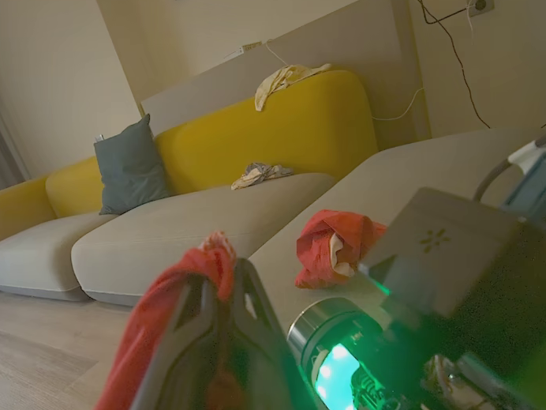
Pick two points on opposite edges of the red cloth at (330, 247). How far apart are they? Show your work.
Physical size ≈ 9.5 cm
Edges: (304, 228), (356, 267)
Apparent size = √((356 - 304)² + (267 - 228)²) = 65 px
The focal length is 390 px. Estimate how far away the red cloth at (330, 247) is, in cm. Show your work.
Distance = focal length · physical size / apparent size = 390 · 9.5 / 65 = 57.0 cm
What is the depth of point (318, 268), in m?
0.559
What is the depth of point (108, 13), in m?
2.248
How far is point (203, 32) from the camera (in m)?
2.188
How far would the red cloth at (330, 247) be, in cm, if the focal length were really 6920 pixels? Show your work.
Distance = focal length · physical size / apparent size = 6920 · 9.5 / 65 = 1011.4 cm
